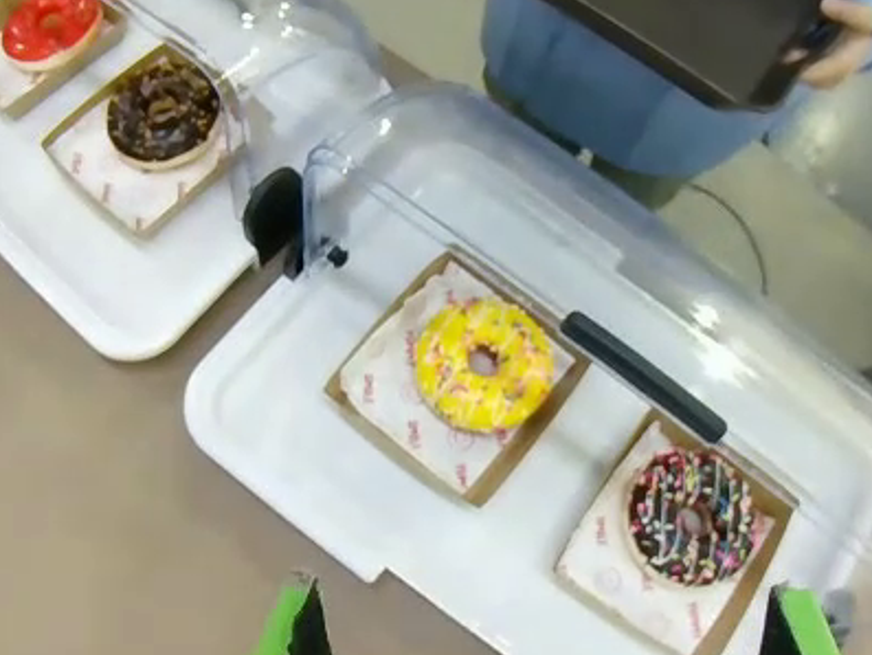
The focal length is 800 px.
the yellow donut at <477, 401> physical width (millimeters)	91
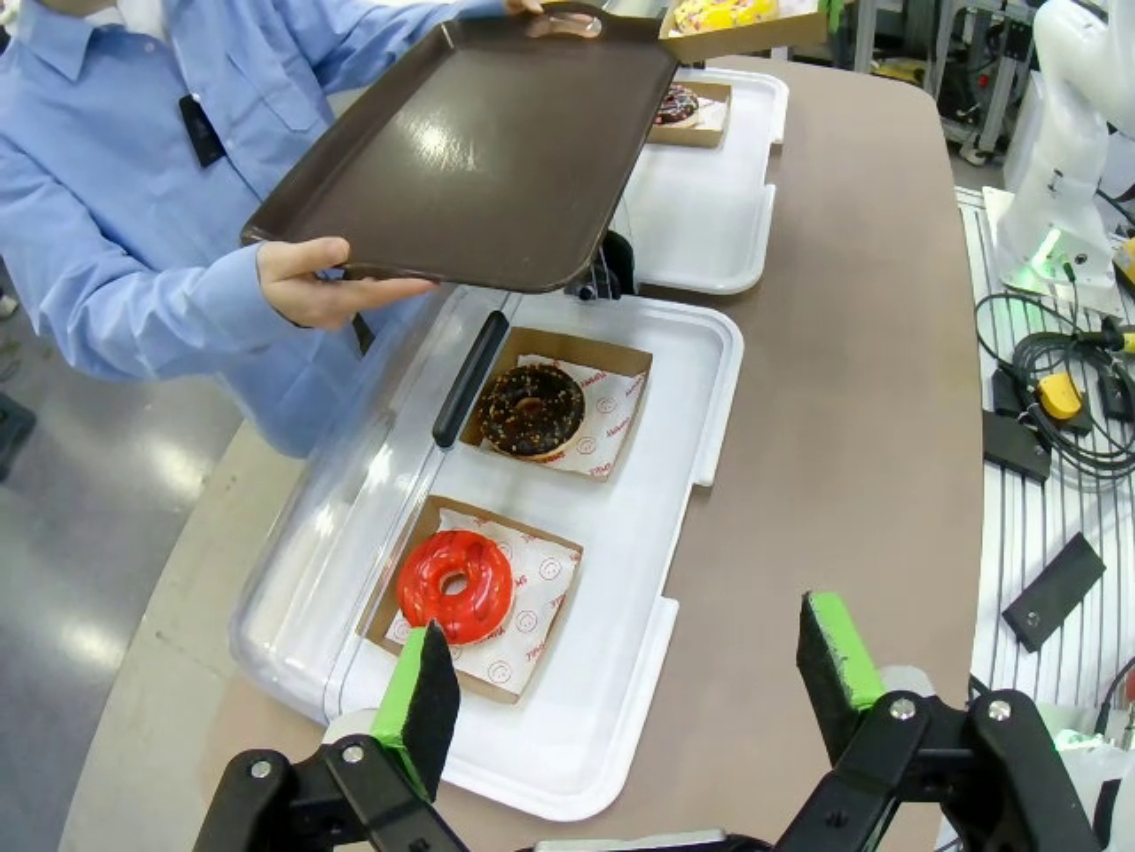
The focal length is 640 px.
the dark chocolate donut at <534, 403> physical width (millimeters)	92
